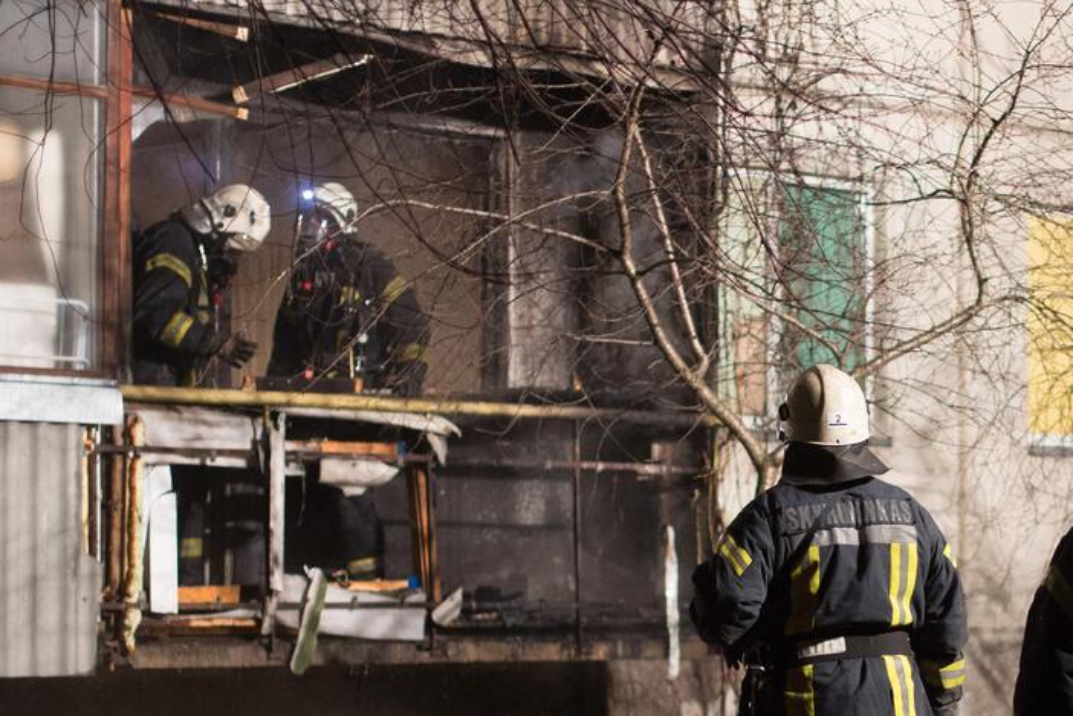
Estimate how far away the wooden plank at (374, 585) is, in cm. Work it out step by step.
Edges: (348, 585), (410, 586)
Physical size ≈ 36.4 cm
Apparent size = sqrt((410 - 348)^2 + (586 - 585)^2) = 62 px
Focal length ≈ 2850 px
Distance = focal length * physical size / apparent size = 2850 * 36.4 / 62 = 1673.2 cm
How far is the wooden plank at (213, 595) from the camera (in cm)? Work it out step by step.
Edges: (177, 597), (240, 596)
Physical size ≈ 34.6 cm
Apparent size = sqrt((240 - 177)^2 + (597 - 596)^2) = 63 px
Distance = focal length * physical size / apparent size = 2850 * 34.6 / 63 = 1565.2 cm
